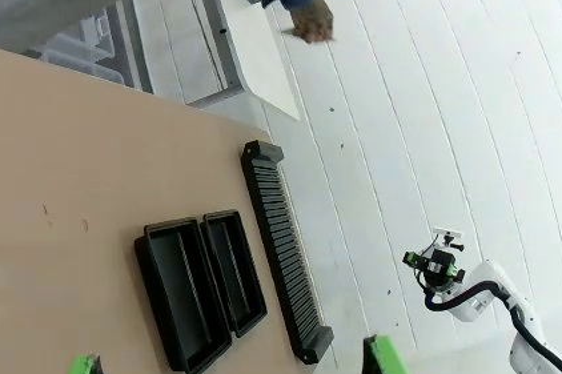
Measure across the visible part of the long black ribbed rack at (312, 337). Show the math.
True size ≈ 47.5 cm
Edge pixels: (257, 142), (318, 361)
Size in the image = √((318 - 257)² + (361 - 142)²) = 227 px
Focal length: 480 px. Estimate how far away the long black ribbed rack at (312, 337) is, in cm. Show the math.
Distance from the camera = focal length × true size / size in the image = 480 × 47.5 / 227 = 100.4 cm
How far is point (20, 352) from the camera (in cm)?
35.9
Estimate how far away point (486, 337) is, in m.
1.851
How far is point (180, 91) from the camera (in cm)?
243.9
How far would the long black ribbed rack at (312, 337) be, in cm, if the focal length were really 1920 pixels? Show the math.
Distance from the camera = focal length × true size / size in the image = 1920 × 47.5 / 227 = 401.8 cm
